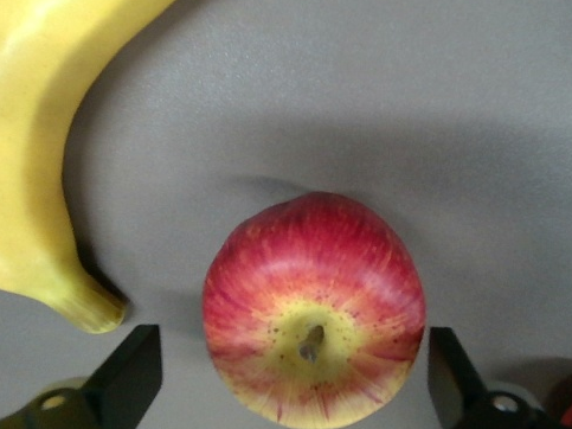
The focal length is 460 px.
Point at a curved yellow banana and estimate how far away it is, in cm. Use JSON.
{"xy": [53, 91], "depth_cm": 15.5}
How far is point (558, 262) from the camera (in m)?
0.191
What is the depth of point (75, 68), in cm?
15.6
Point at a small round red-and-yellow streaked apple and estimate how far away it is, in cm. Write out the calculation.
Location: (314, 309)
Edge pixels: (262, 212), (364, 416)
Span in pixels = √((364 − 262)² + (416 − 212)²) = 228 px
Physical span ≈ 6.8 cm
Depth = focal length × physical span / span in pixels = 460 × 6.8 / 228 = 13.7 cm
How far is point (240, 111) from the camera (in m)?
0.183
